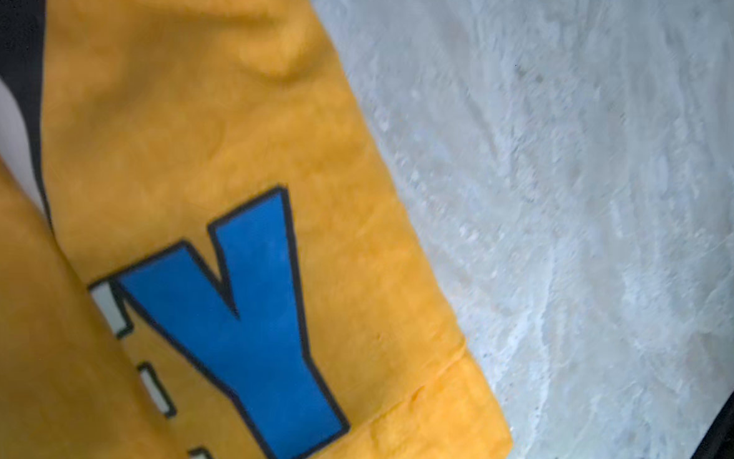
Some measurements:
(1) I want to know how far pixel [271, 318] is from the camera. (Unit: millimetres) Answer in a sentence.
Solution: That's 146 millimeters.
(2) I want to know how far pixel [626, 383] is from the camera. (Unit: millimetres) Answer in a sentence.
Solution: That's 233 millimeters.
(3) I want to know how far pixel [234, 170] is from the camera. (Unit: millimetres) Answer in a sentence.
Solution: That's 147 millimeters.
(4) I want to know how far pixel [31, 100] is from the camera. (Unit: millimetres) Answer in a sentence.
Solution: That's 137 millimeters.
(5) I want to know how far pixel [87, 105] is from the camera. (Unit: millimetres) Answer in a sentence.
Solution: That's 140 millimeters.
